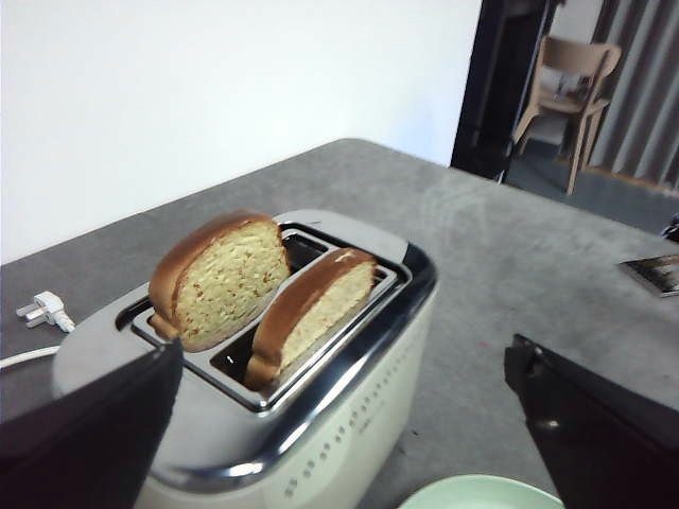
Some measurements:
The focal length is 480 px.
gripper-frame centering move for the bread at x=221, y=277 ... 7.9 cm to the left; 4.7 cm down
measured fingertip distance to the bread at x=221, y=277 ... 18.8 cm
